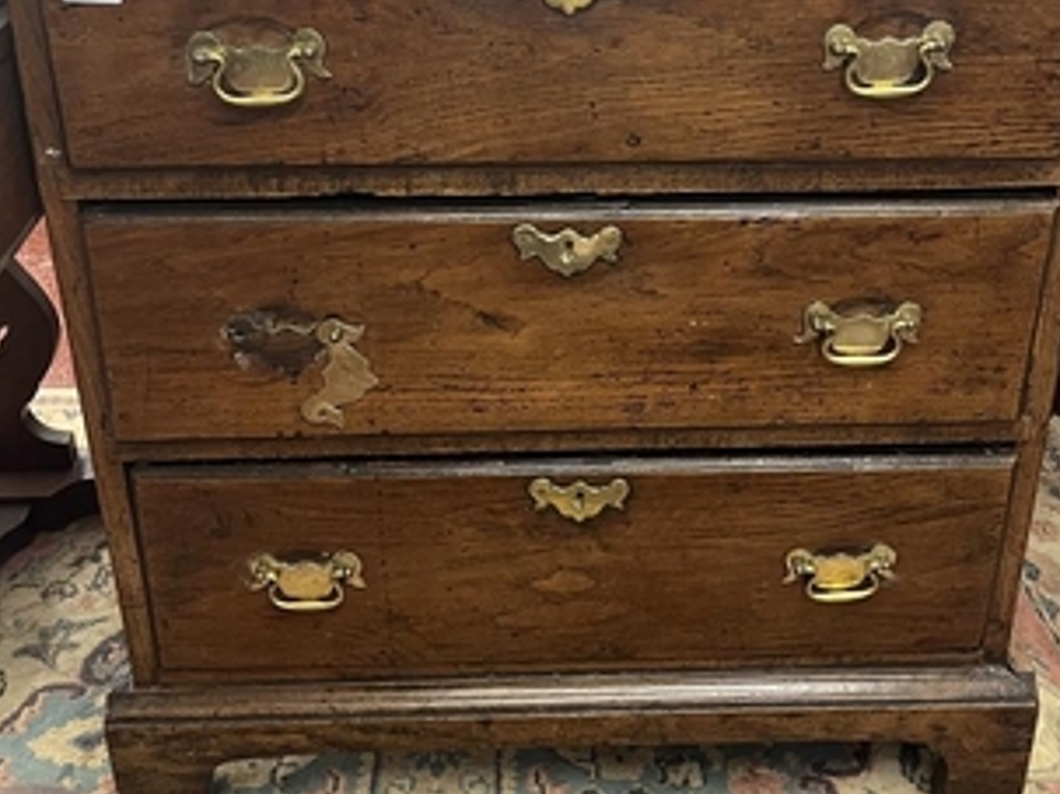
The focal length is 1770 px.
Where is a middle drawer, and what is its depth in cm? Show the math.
Position in the image: (568, 316)
Edges: (99, 323), (1037, 309)
Apparent size = sqrt((1037 - 99)**2 + (323 - 309)**2) = 938 px
True size ~ 69.9 cm
Distance = focal length * true size / apparent size = 1770 * 69.9 / 938 = 131.9 cm
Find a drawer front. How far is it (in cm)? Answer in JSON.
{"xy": [568, 50], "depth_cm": 122.6}
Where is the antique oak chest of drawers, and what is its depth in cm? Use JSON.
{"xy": [568, 239], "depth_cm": 128.4}
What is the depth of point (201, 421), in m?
1.349
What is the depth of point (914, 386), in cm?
135.6
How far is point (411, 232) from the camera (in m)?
1.284
